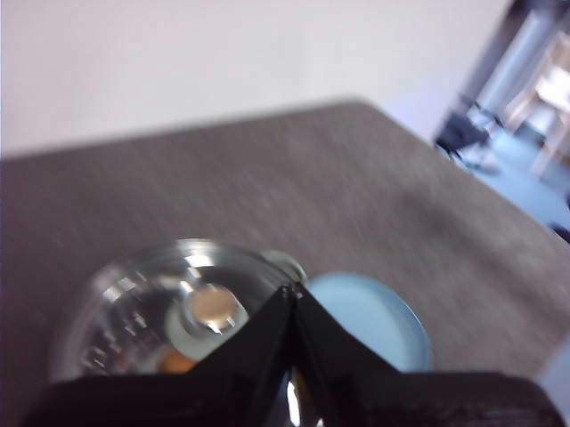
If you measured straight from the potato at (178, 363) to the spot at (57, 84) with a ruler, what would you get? 20.2 inches
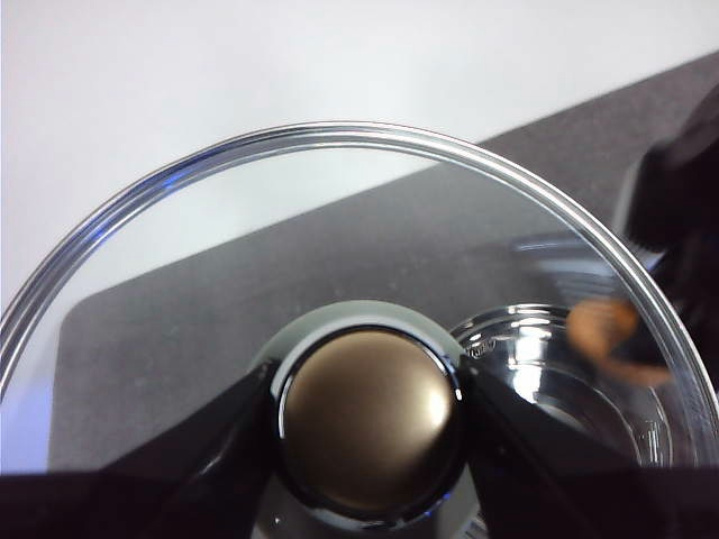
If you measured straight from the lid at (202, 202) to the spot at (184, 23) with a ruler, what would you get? 10.8 inches
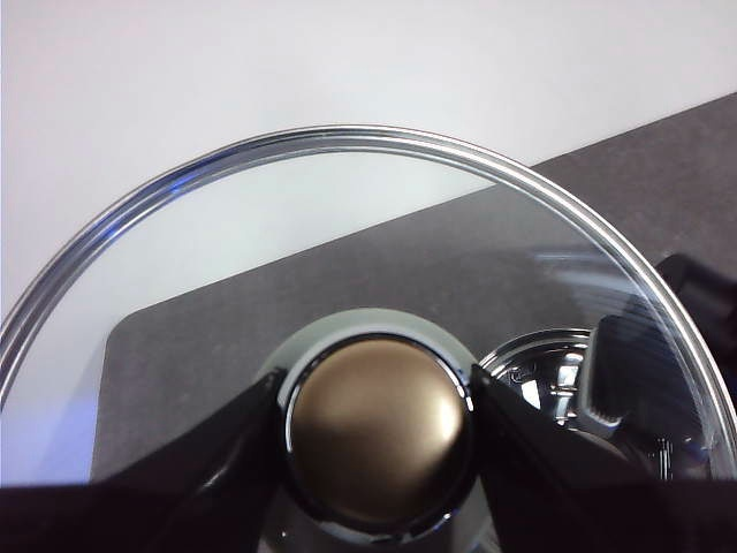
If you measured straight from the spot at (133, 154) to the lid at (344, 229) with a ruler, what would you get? 13.8 inches
